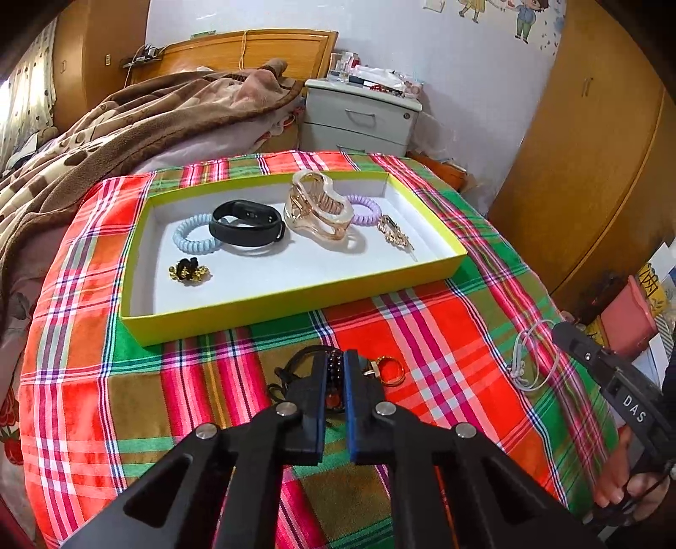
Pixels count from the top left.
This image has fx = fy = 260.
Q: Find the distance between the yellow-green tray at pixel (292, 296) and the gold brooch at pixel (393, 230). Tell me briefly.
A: Estimated: 152 millimeters.
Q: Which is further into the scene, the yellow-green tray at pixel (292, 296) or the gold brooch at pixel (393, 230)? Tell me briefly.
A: I think the gold brooch.
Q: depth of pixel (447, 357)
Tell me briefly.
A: Close to 182 millimeters.
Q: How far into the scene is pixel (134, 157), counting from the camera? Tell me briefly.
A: 337 millimeters, roughly.
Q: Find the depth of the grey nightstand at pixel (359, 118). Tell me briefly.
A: I'd say 751 millimeters.
